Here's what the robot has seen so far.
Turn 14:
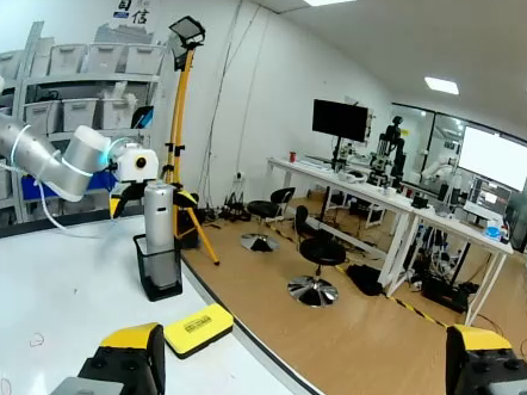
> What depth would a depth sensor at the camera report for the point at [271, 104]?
Seen from the camera, the point at [271, 104] lies at a depth of 10.3 feet.
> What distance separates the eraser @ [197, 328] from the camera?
The scene depth at the eraser @ [197, 328] is 1.1 feet.
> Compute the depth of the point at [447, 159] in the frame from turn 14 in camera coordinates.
The scene depth at the point at [447, 159] in the frame from turn 14 is 7.2 feet.
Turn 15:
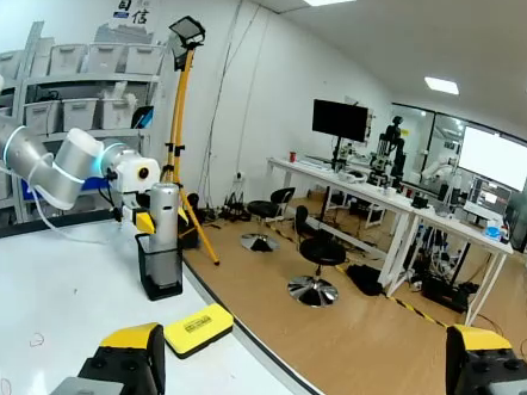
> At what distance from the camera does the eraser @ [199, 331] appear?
The distance between the lens and the eraser @ [199, 331] is 1.1 feet.
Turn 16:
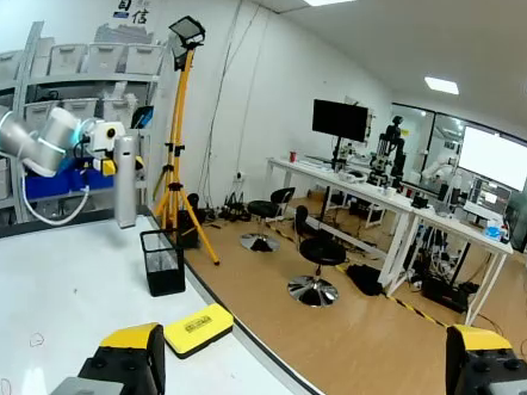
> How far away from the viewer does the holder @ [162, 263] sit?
The depth of the holder @ [162, 263] is 1.3 feet.
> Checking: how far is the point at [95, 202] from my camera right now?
As far as I can tell, the point at [95, 202] is 6.2 feet from the camera.
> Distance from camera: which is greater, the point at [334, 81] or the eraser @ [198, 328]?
Seen from the camera, of the point at [334, 81] and the eraser @ [198, 328] the further one is the point at [334, 81].
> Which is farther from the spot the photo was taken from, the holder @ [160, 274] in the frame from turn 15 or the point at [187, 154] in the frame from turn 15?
Of the holder @ [160, 274] in the frame from turn 15 and the point at [187, 154] in the frame from turn 15, the one farther from the camera is the point at [187, 154] in the frame from turn 15.
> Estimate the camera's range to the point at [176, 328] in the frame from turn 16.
The point at [176, 328] in the frame from turn 16 has a depth from the camera of 1.0 feet.
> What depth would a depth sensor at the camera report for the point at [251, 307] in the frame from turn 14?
The z-distance from the camera to the point at [251, 307] in the frame from turn 14 is 5.0 feet.
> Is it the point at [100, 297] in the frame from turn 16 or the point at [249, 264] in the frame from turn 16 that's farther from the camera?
Between the point at [100, 297] in the frame from turn 16 and the point at [249, 264] in the frame from turn 16, the object deeper in the scene is the point at [249, 264] in the frame from turn 16.
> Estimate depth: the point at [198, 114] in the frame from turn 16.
The picture puts the point at [198, 114] in the frame from turn 16 at a depth of 8.3 feet.
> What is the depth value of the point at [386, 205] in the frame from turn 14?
Along the camera's viewing axis, the point at [386, 205] in the frame from turn 14 is 5.4 feet out.
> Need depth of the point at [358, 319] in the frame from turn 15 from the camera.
The picture puts the point at [358, 319] in the frame from turn 15 at a depth of 4.8 feet.
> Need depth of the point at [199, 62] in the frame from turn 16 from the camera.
Looking through the camera, the point at [199, 62] in the frame from turn 16 is about 7.7 feet away.
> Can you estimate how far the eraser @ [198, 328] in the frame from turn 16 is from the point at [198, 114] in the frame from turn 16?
The segment joining the point at [198, 114] in the frame from turn 16 and the eraser @ [198, 328] in the frame from turn 16 has a length of 8.3 feet.
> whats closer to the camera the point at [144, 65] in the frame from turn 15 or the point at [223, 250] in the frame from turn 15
Looking at the point at [144, 65] in the frame from turn 15 and the point at [223, 250] in the frame from turn 15, what sits nearer the lens is the point at [144, 65] in the frame from turn 15.
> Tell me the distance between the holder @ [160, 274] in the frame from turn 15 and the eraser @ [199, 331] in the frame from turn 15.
The real-world distance between the holder @ [160, 274] in the frame from turn 15 and the eraser @ [199, 331] in the frame from turn 15 is approximately 0.4 feet.
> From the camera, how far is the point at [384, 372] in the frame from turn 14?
As far as I can tell, the point at [384, 372] in the frame from turn 14 is 3.3 feet from the camera.
